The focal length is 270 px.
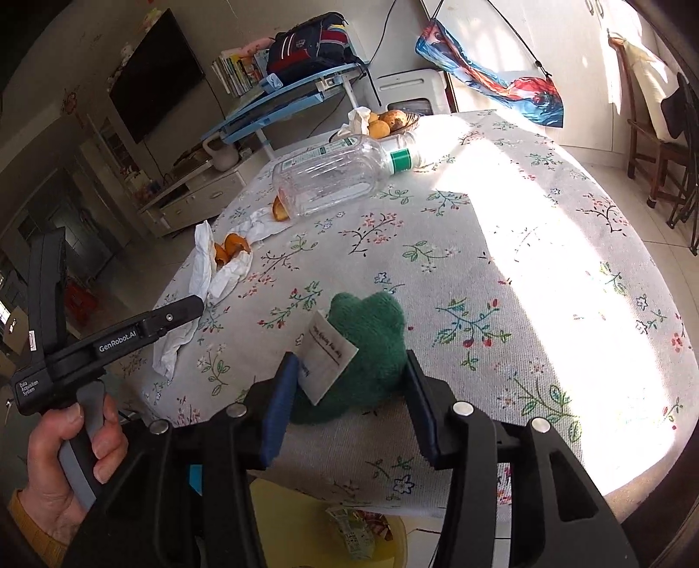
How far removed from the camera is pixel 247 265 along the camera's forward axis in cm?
24.3

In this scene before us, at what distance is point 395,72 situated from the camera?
0.986 meters

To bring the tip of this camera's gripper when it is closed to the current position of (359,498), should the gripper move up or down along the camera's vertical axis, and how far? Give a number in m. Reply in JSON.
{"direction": "down", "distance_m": 0.056}

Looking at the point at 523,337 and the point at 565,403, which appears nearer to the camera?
the point at 565,403

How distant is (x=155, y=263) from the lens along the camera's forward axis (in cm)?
185.7

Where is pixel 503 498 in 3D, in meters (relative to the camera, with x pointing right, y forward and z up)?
(0.062, 0.070, -0.082)

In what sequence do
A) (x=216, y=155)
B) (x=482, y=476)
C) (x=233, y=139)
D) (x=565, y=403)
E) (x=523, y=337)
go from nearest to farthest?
(x=482, y=476) < (x=565, y=403) < (x=523, y=337) < (x=233, y=139) < (x=216, y=155)

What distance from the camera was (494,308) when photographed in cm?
12.6

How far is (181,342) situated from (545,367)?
257 millimetres

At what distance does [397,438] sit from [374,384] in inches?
1.11

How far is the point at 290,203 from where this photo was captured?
0.246 metres

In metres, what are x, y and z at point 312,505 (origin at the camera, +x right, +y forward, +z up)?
(-0.064, 0.360, -0.370)

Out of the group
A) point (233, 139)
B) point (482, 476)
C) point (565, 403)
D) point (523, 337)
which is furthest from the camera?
point (233, 139)

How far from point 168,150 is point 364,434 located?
8.649 ft

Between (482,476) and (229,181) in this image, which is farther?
(229,181)

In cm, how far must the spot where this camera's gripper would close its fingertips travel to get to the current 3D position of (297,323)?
5.9

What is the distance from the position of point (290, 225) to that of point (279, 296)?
3.89 inches

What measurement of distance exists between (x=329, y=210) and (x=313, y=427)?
207 millimetres

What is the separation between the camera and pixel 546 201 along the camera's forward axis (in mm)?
160

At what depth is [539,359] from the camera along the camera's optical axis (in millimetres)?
98

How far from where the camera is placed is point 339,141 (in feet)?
0.765

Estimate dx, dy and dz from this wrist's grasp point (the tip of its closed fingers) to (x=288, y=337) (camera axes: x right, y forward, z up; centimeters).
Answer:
(-4.0, 3.9, 0.8)

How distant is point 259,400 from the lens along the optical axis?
8.1 cm

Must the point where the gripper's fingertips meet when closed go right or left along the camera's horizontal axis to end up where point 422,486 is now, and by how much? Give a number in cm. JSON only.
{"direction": "right", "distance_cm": 2.9}

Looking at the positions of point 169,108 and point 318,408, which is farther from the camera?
point 169,108

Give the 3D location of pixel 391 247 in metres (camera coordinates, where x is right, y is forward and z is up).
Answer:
(0.031, 0.191, 0.033)

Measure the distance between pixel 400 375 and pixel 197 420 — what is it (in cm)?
13.9
